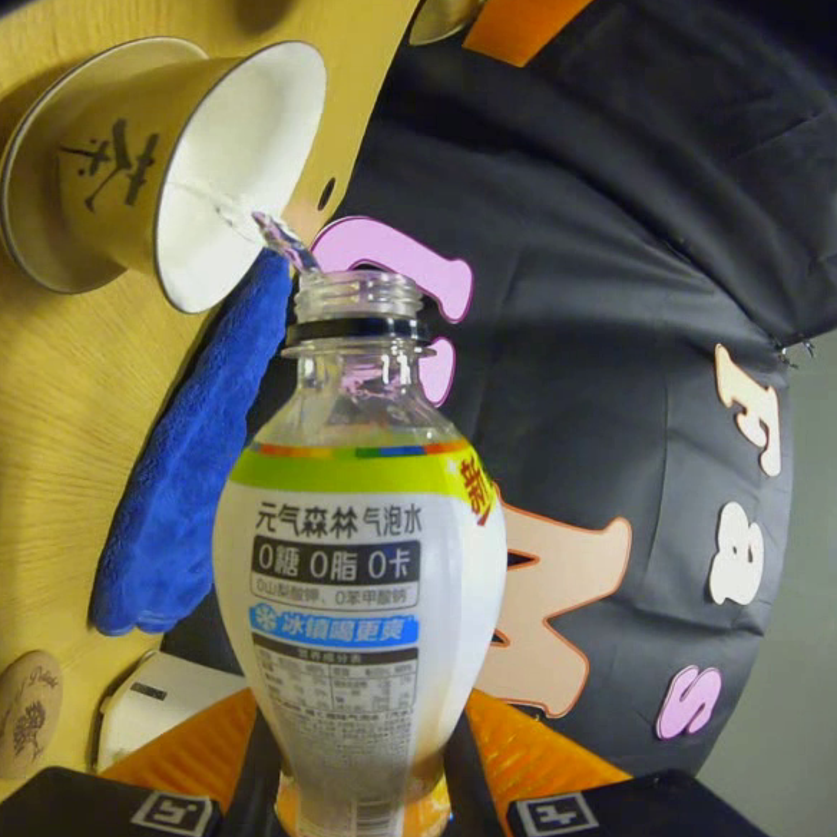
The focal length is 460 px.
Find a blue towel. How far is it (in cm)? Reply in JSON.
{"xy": [131, 566], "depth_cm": 24.3}
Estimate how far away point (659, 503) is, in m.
0.72
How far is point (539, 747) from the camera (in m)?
0.09
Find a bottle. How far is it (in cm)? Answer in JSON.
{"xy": [360, 552], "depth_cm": 7.1}
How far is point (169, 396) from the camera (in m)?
0.28
